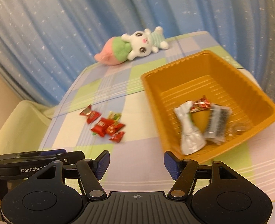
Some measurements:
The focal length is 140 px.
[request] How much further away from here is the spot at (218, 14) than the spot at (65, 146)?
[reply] About 5.9 inches further away.
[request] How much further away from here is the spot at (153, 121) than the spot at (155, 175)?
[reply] About 3.6 inches further away.
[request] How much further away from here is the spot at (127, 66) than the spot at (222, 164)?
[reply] About 20.0 inches further away.
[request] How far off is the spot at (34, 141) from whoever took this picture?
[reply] The depth is 41.7 inches.
